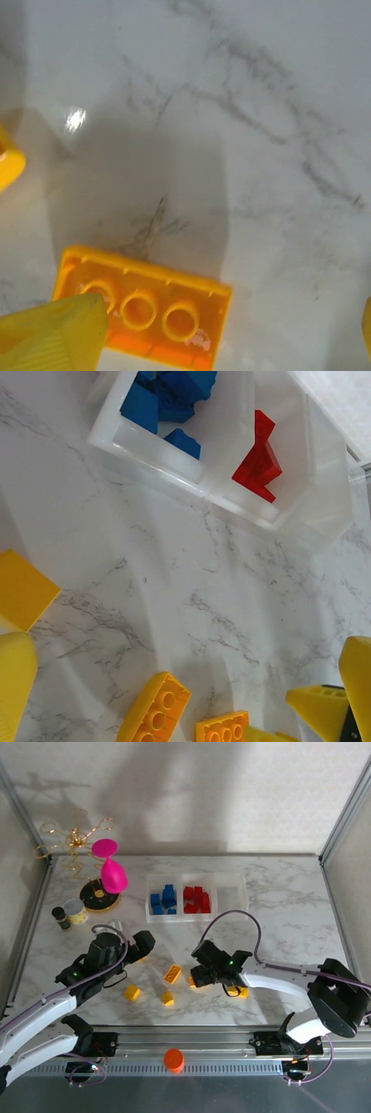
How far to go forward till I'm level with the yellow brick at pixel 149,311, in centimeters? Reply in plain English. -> The axial distance from the jaws to the yellow brick at pixel 149,311 is 1.7 centimeters.
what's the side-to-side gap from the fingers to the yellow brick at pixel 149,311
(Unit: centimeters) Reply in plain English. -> To be in line with the yellow brick at pixel 149,311, the fingertips should slide 3.1 centimeters to the left.
